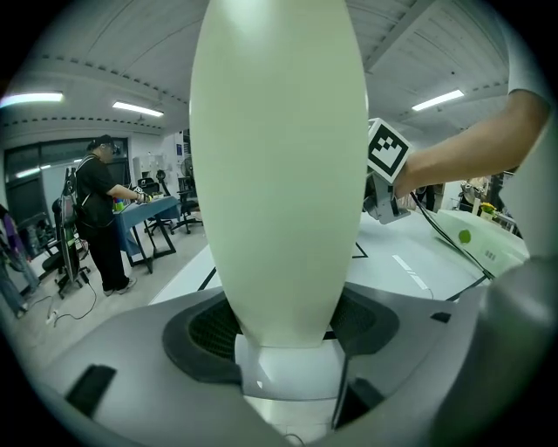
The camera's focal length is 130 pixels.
As far as I can tell, point column 159, row 259 is 1.3 metres from the camera.
The additional distance from the camera to point column 185, row 236, beyond point column 166, row 206, is 0.7 metres.
From the lens, point column 161, row 203 is about 1.2 metres away.
Comparing point column 176, row 259 with point column 173, row 127, the object at greater depth is point column 173, row 127.
A straight line from point column 176, row 259 to point column 185, row 236 would be 0.7 metres long.
A straight line from point column 159, row 259 to point column 173, row 127 would be 4.0 metres long.
